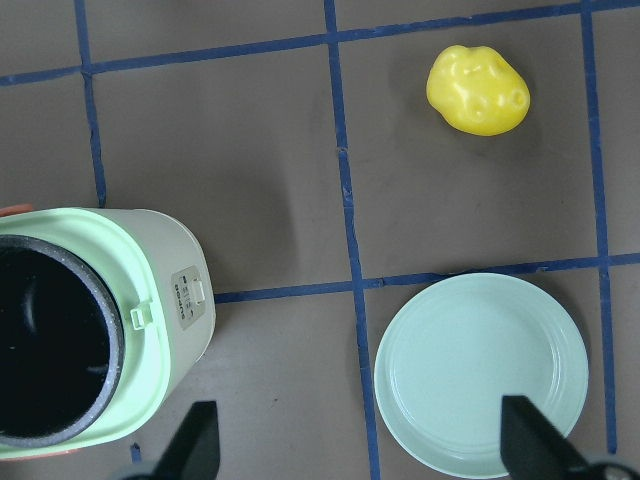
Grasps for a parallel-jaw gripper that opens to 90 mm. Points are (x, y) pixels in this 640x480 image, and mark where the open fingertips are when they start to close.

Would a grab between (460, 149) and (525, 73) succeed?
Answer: Yes

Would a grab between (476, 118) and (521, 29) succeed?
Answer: No

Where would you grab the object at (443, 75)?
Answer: [[445, 137], [510, 63]]

